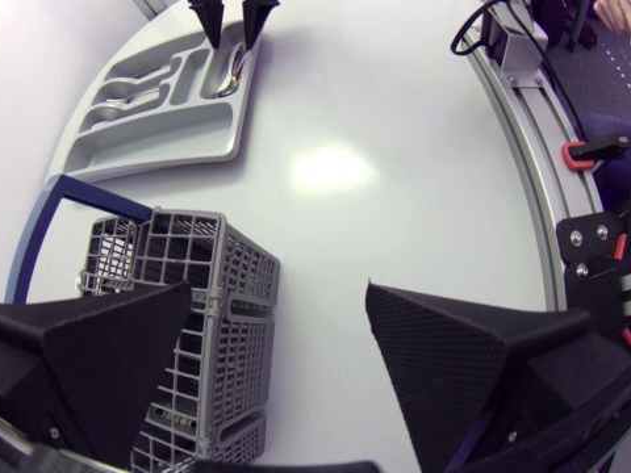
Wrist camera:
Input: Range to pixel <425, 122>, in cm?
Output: The depth is 30.3 cm.
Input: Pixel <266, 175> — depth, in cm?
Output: It's 32.9 cm away.
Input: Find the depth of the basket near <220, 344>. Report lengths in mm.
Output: The depth is 181 mm.
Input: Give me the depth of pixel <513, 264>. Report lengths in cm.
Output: About 24.2 cm.
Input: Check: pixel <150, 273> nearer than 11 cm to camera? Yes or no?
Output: no
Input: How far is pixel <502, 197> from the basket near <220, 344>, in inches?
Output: That's roughly 11.3 in.
